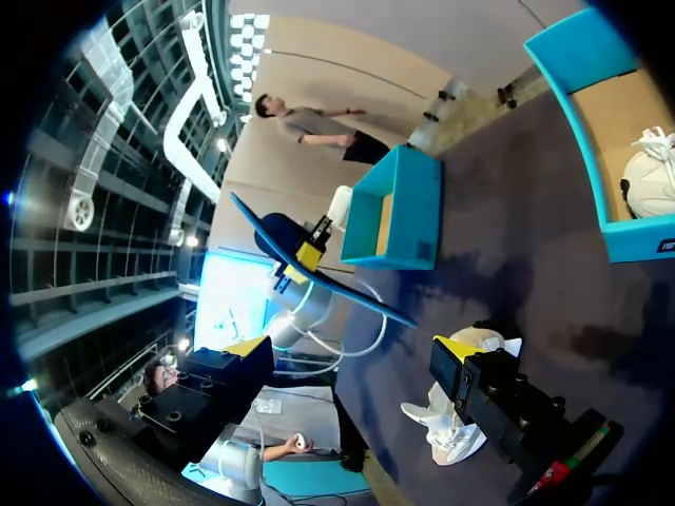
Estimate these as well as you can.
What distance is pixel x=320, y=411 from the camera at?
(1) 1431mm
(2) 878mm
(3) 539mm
(2)

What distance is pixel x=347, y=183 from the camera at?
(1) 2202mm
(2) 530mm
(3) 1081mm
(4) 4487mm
(1)

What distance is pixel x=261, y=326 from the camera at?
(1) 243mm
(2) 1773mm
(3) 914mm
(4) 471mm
(2)

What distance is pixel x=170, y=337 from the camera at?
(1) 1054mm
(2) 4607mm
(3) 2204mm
(2)

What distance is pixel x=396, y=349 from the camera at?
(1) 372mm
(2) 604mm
(2)

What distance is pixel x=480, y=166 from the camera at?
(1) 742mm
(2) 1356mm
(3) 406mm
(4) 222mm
(3)

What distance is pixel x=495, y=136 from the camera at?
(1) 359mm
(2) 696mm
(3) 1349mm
(1)

